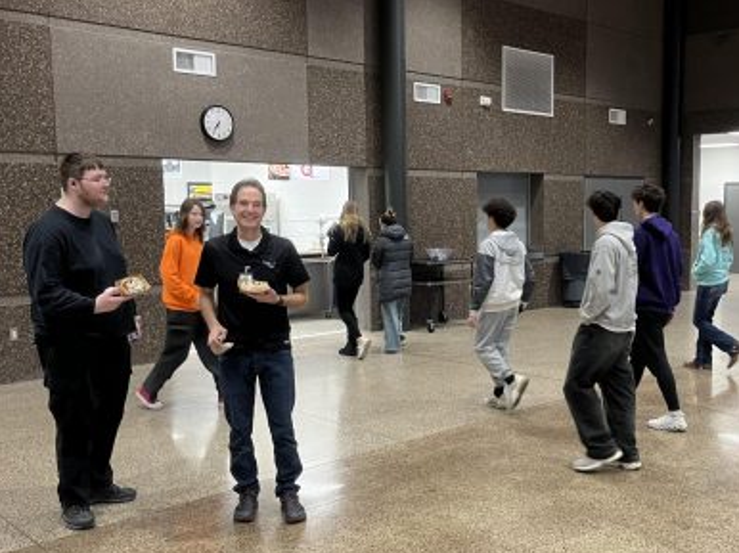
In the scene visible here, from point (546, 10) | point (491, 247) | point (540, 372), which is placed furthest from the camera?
point (546, 10)

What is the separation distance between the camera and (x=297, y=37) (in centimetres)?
924

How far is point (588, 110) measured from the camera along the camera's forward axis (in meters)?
12.4

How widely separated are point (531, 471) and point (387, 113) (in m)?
6.12

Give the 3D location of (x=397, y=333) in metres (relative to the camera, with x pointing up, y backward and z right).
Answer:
(-0.58, -8.58, 0.29)

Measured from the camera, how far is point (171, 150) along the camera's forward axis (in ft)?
27.4

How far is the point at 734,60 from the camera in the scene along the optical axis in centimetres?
1301

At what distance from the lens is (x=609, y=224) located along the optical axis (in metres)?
4.58

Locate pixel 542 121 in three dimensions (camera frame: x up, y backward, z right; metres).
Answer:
(2.17, -11.78, 2.43)

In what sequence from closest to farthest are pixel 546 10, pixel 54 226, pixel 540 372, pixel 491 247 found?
pixel 54 226
pixel 491 247
pixel 540 372
pixel 546 10

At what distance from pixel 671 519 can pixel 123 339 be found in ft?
8.82

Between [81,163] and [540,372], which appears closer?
[81,163]

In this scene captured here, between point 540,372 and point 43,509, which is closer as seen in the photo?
point 43,509

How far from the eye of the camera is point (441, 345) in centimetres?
898

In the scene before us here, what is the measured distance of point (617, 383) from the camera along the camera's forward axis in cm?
457

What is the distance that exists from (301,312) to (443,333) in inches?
103

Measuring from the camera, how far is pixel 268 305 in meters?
3.89

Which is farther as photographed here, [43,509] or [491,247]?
[491,247]

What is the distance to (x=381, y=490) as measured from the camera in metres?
4.34

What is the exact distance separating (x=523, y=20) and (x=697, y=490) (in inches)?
337

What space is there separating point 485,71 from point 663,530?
8298 millimetres

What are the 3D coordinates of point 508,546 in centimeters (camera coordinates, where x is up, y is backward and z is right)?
(-116, -357, 60)

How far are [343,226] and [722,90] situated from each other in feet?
26.8
